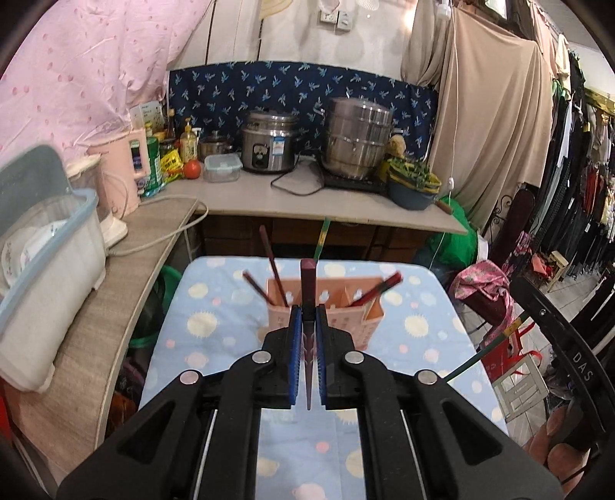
Input: Estimate the distance from the camera to the spot at pixel (133,368). [inches]
Output: 17.7
Input: Camera-to-spot at pixel (250,440) range, in inches?
Output: 1.6
Input: Please report the distance between the lens and the spot at pixel (210,111). [inches]
Output: 40.0
